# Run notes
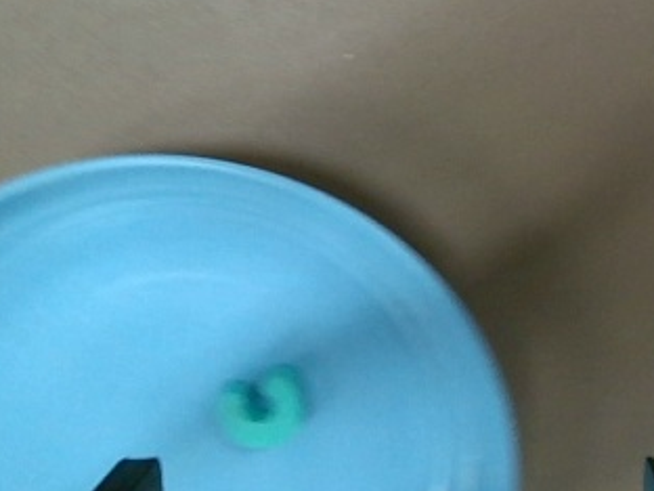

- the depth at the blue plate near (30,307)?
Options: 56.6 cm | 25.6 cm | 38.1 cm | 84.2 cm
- 25.6 cm
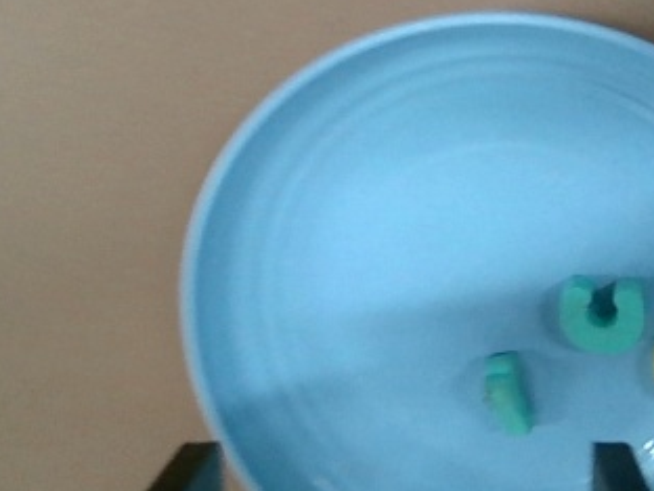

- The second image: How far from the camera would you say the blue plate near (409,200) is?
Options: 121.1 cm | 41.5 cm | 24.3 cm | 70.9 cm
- 24.3 cm
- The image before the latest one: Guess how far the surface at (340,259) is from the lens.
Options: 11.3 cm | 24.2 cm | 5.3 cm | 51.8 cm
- 24.2 cm
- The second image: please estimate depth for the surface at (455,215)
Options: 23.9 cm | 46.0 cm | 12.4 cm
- 23.9 cm
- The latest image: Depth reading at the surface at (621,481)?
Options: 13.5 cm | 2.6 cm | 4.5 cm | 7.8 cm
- 13.5 cm
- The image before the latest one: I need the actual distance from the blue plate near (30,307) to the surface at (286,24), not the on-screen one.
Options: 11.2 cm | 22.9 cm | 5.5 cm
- 11.2 cm
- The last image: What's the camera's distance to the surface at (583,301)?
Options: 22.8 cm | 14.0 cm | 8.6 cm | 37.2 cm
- 22.8 cm
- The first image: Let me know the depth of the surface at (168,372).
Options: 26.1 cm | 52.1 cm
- 26.1 cm
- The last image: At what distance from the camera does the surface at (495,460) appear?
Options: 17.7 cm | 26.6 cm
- 26.6 cm
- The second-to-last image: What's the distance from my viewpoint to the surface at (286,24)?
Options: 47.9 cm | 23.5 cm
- 23.5 cm
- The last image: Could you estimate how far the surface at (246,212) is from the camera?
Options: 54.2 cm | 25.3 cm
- 25.3 cm
